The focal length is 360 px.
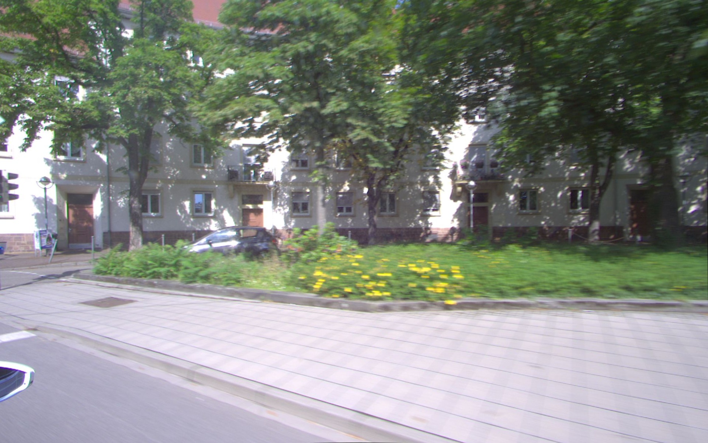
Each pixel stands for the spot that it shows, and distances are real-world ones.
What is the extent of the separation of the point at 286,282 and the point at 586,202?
2318 cm

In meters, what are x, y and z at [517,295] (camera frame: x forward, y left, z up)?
(5.65, -2.55, -1.01)

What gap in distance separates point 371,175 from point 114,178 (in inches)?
589

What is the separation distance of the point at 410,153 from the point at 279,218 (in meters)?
9.98

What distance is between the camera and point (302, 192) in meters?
24.6

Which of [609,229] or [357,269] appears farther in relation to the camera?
[609,229]

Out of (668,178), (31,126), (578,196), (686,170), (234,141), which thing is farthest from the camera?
(578,196)

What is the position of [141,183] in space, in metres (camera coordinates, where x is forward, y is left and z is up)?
(18.52, 10.87, 2.21)

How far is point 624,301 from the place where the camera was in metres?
5.29

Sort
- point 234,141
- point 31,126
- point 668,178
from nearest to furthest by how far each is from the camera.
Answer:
1. point 234,141
2. point 668,178
3. point 31,126

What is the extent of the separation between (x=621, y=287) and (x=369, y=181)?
16845 mm

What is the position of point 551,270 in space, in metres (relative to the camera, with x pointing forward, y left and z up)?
(5.92, -3.22, -0.66)

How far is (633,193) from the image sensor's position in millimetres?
22581

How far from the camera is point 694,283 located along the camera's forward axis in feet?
17.3

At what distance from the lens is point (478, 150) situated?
2472cm

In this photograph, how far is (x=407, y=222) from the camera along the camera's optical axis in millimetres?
25145

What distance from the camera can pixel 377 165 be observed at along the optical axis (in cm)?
967

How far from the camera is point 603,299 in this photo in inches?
213

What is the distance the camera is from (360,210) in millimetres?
25140

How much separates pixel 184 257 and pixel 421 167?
62.6ft

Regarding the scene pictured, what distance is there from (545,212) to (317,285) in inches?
859

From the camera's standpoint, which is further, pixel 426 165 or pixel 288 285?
pixel 426 165

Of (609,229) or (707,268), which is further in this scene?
(609,229)
